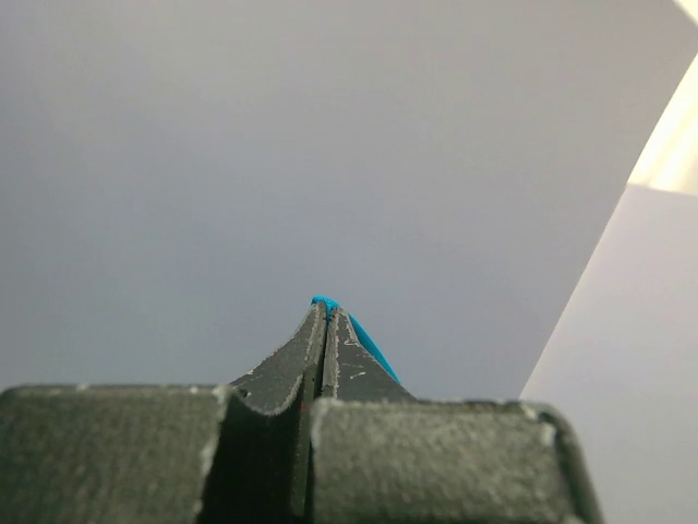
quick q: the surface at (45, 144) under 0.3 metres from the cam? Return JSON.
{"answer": false}
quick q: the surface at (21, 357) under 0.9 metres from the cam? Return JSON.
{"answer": true}
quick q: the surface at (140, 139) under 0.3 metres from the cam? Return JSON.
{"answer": false}
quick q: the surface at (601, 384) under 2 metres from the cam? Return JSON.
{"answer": true}
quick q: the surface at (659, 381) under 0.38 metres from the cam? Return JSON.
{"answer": false}
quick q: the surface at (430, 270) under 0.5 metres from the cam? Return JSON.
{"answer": false}
